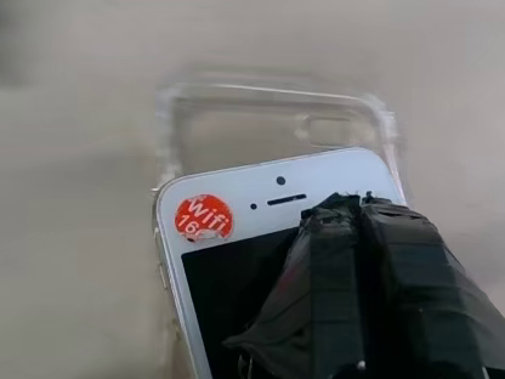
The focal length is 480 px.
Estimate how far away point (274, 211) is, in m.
0.096
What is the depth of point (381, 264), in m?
0.071
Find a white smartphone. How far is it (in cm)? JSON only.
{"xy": [226, 225], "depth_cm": 9.3}
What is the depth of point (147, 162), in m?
0.104
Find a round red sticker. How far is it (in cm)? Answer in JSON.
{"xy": [204, 216], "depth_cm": 9.2}
